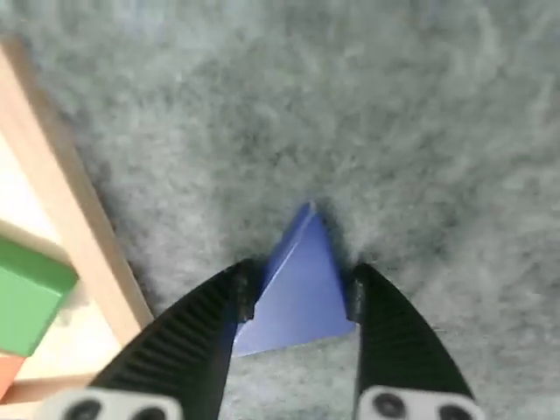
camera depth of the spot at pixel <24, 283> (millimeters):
110
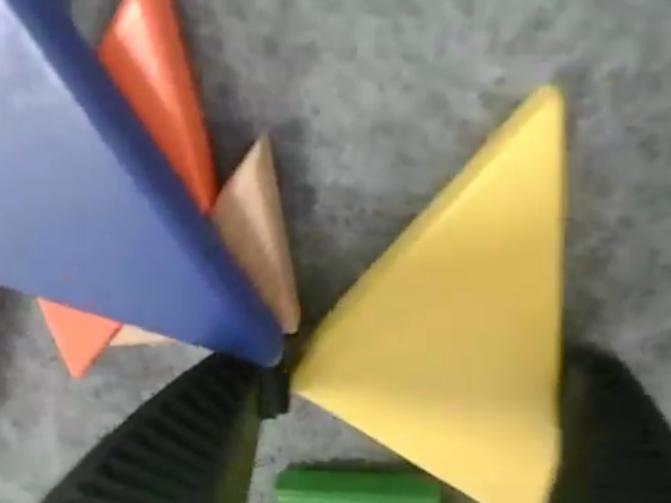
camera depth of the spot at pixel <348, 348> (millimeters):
115
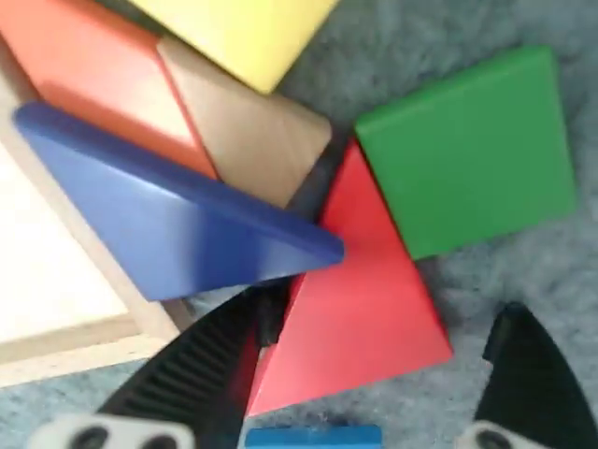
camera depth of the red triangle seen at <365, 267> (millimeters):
107
